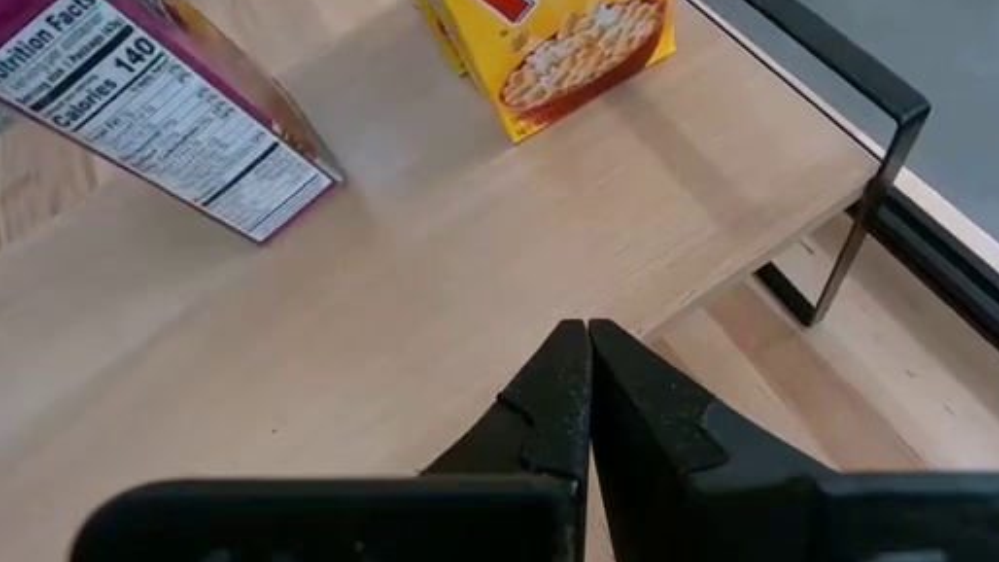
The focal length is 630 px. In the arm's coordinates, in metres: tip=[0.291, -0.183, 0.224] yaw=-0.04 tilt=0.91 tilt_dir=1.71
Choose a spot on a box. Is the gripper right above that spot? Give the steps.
Box: at (113, 53)
Going straight down, the gripper lands at: (634, 449)
Error right in the picture ≈ -0.121 m
Error up in the picture ≈ 0.086 m
Picture right, in the arm's axes = (cos(yaw), sin(yaw)) = (cos(-0.04), sin(-0.04)) = (0.999, -0.040)
Picture up, in the arm's axes = (-sin(yaw), cos(yaw)) = (0.040, 0.999)
Move = error right · picture right + error up · picture up = -0.121 · (0.999, -0.040) + 0.086 · (0.040, 0.999) = (-0.117, 0.091) m
Goal = tip + move = (0.291, -0.183) + (-0.117, 0.091) = (0.174, -0.092) m
Distance to move = √((-0.117)² + 0.091²) = 0.148 m
Lined up (within 0.02 m)? 0.148 ≥ 0.02, so no
